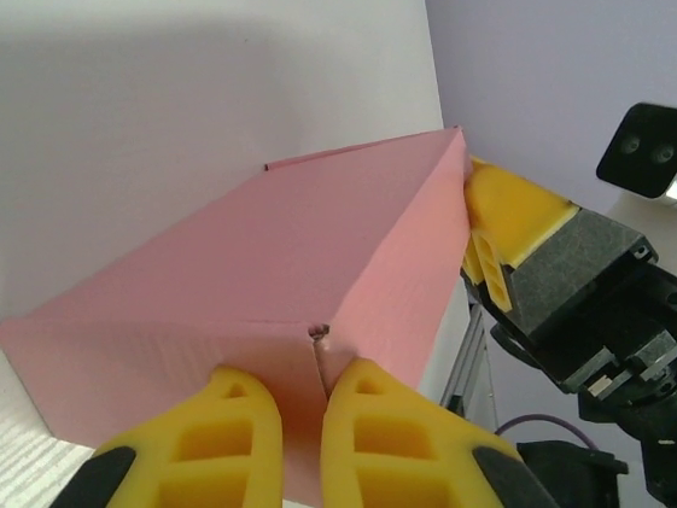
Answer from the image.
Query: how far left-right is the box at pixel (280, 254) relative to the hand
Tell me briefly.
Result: Just about 0.8 cm left.
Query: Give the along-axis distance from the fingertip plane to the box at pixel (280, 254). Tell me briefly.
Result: Around 3.9 cm forward.
